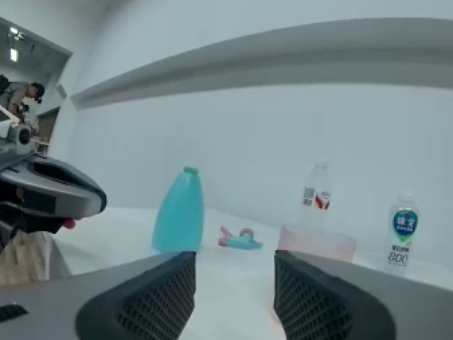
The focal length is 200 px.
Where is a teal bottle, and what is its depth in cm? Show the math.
Pixel: (182, 210)
Edges: (160, 208), (203, 212)
Apparent size = √((203 − 160)² + (212 − 208)²) = 43 px
Actual size ≈ 6.9 cm
Distance from the camera = focal length × actual size / apparent size = 200 × 6.9 / 43 = 32.1 cm
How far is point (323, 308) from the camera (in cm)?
6.7
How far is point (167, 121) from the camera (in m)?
1.195
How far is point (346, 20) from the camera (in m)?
0.581
